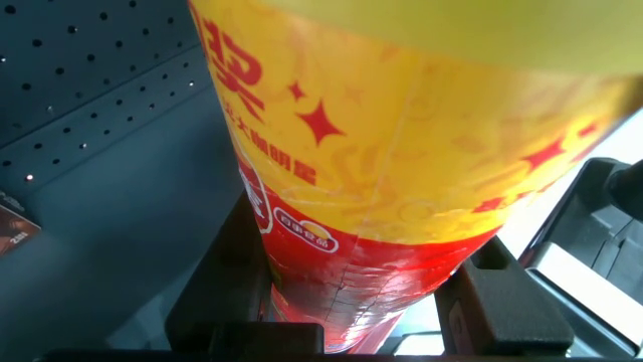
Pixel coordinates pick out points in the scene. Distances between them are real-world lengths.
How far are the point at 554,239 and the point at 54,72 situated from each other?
22.11 inches

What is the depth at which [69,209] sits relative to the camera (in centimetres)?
29.3

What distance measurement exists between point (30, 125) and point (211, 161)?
144 mm

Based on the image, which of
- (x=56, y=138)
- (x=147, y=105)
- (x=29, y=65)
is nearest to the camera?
(x=29, y=65)

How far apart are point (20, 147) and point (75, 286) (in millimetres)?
123

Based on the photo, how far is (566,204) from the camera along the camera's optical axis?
1.494ft

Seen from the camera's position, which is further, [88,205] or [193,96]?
[193,96]

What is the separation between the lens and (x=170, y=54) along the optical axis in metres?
0.316

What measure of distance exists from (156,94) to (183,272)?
0.596ft

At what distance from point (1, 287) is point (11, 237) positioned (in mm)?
38

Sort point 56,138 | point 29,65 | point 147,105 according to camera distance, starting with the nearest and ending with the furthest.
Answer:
point 29,65, point 56,138, point 147,105

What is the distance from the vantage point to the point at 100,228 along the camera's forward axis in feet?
0.941

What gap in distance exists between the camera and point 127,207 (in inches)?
11.76

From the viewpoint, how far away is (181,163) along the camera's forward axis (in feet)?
1.070

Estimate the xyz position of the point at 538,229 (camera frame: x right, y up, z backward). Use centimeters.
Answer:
(29.9, -6.4, -45.8)

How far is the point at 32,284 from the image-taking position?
0.260m

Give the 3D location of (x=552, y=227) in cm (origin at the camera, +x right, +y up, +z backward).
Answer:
(30.7, -5.9, -44.1)

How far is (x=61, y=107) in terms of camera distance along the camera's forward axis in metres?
0.273

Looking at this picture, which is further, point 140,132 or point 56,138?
point 140,132

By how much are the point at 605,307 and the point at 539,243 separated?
3.68 inches

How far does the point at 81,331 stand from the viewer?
247mm

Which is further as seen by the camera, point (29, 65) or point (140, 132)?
point (140, 132)

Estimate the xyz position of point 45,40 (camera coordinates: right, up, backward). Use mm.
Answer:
(-202, 104, -238)
